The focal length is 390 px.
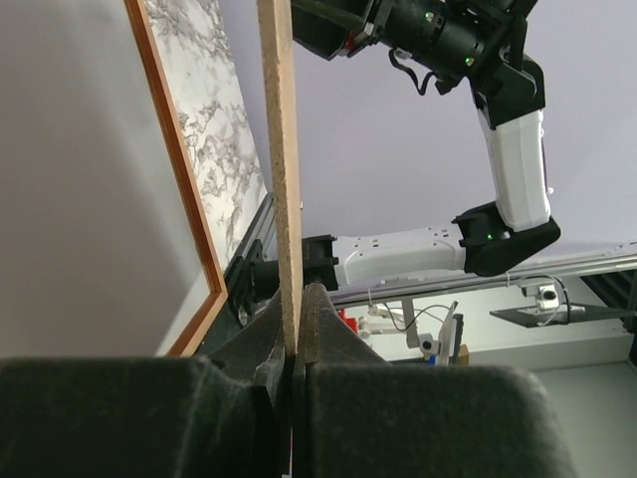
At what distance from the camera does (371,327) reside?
1.63 metres

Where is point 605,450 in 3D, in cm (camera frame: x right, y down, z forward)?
(191.6, 139.1, 259.9)

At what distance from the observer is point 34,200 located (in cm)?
24.6

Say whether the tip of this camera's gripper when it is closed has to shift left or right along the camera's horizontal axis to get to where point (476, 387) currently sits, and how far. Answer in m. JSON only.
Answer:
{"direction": "right", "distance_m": 0.020}

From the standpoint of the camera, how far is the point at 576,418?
2780 millimetres

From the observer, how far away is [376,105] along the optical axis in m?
0.80

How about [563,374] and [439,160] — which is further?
[563,374]

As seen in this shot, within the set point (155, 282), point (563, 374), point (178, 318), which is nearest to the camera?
point (155, 282)

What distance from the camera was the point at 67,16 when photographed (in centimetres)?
30.0

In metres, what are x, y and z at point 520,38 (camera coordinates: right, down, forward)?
(0.189, -0.195, 0.366)

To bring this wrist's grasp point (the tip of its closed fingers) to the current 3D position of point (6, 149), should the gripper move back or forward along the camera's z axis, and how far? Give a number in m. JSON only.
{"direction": "forward", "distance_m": 0.083}

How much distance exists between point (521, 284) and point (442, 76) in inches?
27.23

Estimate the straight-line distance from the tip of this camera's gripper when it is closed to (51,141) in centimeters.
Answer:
23.3

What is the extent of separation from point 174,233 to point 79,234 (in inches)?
5.51

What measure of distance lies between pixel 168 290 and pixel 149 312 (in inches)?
1.64

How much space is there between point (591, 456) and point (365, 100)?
3.02 meters

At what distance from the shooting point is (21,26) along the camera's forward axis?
0.26 m

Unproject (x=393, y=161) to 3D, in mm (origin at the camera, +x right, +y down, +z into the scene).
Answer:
(159, -179, 853)

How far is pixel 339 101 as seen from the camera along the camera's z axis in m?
0.80

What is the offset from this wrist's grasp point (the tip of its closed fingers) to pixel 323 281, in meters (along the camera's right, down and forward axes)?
(0.011, 0.038, 0.445)

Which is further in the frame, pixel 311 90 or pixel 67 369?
pixel 311 90

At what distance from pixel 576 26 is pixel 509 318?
61.6 centimetres

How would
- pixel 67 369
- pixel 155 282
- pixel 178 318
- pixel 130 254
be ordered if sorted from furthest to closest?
1. pixel 178 318
2. pixel 155 282
3. pixel 130 254
4. pixel 67 369

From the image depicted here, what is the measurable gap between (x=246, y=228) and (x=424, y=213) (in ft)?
1.44

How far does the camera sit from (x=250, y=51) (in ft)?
2.46

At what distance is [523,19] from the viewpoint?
0.36 meters

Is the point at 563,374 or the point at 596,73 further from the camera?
the point at 563,374
